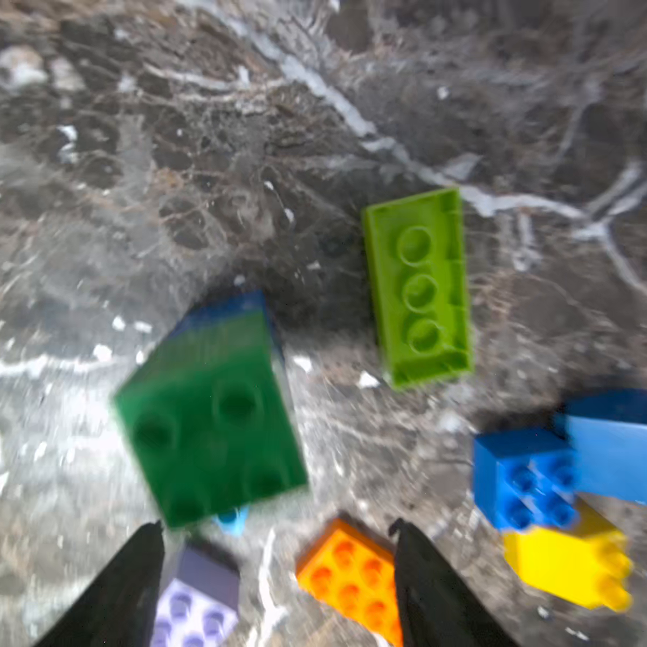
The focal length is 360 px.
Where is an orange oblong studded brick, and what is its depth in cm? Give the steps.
Pixel: (346, 569)
Opposite edges: (342, 613), (385, 549)
Size in pixels = √((385 − 342)² + (613 − 549)²) = 77 px
Real size ≈ 3.4 cm
Distance from the camera = focal length × real size ÷ size in pixels = 360 × 3.4 ÷ 77 = 15.9 cm
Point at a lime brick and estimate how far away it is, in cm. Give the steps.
Pixel: (414, 227)
Opposite edges: (409, 197), (433, 379)
Size in pixels = √((433 − 409)² + (379 − 197)²) = 184 px
Real size ≈ 6.4 cm
Distance from the camera = focal length × real size ÷ size in pixels = 360 × 6.4 ÷ 184 = 12.5 cm
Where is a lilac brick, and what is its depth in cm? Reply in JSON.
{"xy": [195, 621], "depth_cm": 15.3}
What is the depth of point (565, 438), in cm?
15.3
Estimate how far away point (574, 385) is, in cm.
15.9
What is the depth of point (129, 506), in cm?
16.2
